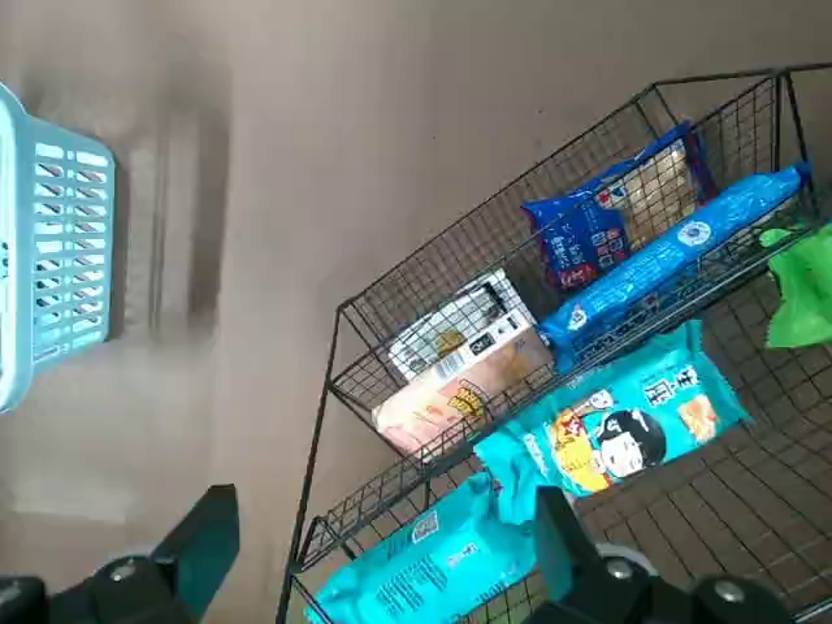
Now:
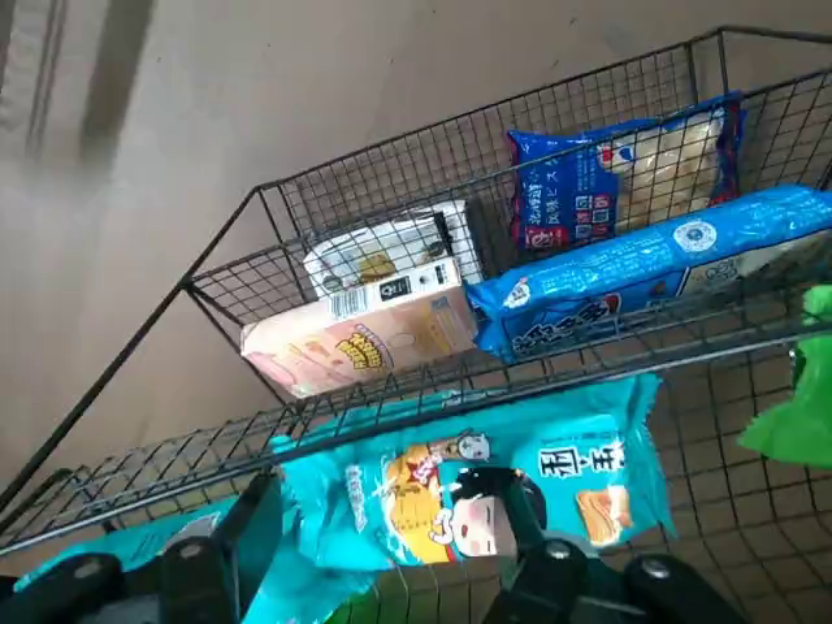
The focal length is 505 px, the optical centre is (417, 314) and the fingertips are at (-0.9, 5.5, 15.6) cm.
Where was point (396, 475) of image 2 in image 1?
[556, 434]
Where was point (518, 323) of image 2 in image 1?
[584, 339]
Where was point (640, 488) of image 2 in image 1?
[716, 395]
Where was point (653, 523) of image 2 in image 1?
[735, 419]
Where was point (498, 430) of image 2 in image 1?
[612, 383]
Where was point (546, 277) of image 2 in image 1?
[594, 299]
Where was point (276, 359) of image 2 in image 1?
[404, 428]
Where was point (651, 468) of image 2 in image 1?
[719, 380]
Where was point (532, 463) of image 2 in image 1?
[642, 400]
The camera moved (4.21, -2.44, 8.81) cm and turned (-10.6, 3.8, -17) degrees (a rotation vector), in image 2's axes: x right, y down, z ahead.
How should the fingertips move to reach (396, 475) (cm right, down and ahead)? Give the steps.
Same point in image 1: (556, 434)
Lens distortion: small
With the camera's turn undone = (556, 434) rotated by (10.6, -3.8, 17) degrees = (491, 367)
Parallax in y = 367 - 475 = -108 px
Pixels from centre = 367 - 314 = 53 px
Depth = (focal length * move down - pixels from centre * move ahead) / parallax = (505 * (-2.44) - 53 * 8.81) / (-108) = (-1232.2 - 466.93) / (-108) = -1699.13 / (-108) = 15.7 cm
Right of the camera = (x - centre x) * depth / focal length = (396 - 417) * 15.7 / 505 = -0.7 cm
Down from the camera = (y - centre y) * depth / focal length = (475 - 314) * 15.7 / 505 = 5.0 cm
Offset = (right, down, depth) - fingertips = (-0.7, 5.0, 15.7) - (-0.9, 5.5, 15.6) = (0.2, -0.5, 0.1) cm
Between the fingers? yes
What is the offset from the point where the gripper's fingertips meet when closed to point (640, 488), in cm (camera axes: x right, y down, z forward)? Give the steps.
Same point in image 1: (716, 395)
Lens distortion: small
With the camera's turn undone = (716, 395) rotated by (10.6, -3.8, 17) degrees = (645, 375)
Parallax in y = 375 - 488 = -113 px
Pixels from centre = 375 - 314 = 61 px
Depth = (focal length * move down - pixels from centre * move ahead) / parallax = (505 * (-2.44) - 61 * 8.81) / (-113) = (-1232.2 - 537.41) / (-113) = -1769.61 / (-113) = 15.7 cm
Right of the camera = (x - centre x) * depth / focal length = (640 - 417) * 15.7 / 505 = 6.9 cm
Down from the camera = (y - centre y) * depth / focal length = (488 - 314) * 15.7 / 505 = 5.4 cm
Offset = (right, down, depth) - fingertips = (6.9, 5.4, 15.7) - (-0.9, 5.5, 15.6) = (7.8, -0.1, 0.1) cm
Between the fingers? no
